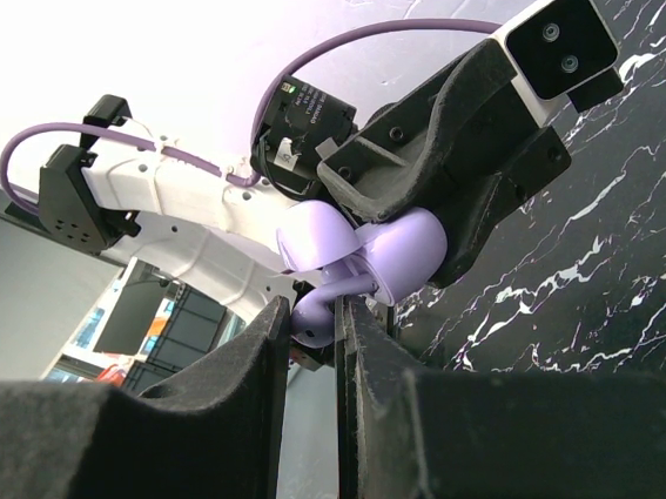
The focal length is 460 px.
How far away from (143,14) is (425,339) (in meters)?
0.595

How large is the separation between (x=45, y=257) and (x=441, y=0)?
3237 mm

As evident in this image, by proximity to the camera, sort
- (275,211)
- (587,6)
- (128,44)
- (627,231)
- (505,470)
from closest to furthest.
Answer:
(505,470) < (587,6) < (627,231) < (275,211) < (128,44)

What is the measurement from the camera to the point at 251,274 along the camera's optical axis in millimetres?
502

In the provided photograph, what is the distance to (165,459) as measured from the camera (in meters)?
0.038

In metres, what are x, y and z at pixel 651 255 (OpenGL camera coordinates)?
(0.181, -0.003, -0.257)

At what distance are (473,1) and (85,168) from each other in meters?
0.504

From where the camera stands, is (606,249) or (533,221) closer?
(606,249)

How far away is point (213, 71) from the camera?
70.1cm

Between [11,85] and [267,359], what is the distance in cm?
90.8

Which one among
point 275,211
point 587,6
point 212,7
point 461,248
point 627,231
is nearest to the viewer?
point 461,248

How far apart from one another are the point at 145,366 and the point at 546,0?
2620 mm

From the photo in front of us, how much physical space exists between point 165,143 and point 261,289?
0.194 metres

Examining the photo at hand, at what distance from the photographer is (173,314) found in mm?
2738

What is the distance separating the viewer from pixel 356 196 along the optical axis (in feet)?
0.552

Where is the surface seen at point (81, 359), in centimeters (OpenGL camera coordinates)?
(-148.5, -65.3, -273.1)

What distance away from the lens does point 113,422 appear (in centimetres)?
3.2

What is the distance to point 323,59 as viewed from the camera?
2.161 ft

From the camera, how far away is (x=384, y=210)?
0.469 ft

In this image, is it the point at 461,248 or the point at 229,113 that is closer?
the point at 461,248

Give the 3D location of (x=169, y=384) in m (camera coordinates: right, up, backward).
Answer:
(-0.027, -0.022, -0.075)

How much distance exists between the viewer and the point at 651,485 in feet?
0.096

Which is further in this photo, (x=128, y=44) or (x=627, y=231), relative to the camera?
(x=128, y=44)
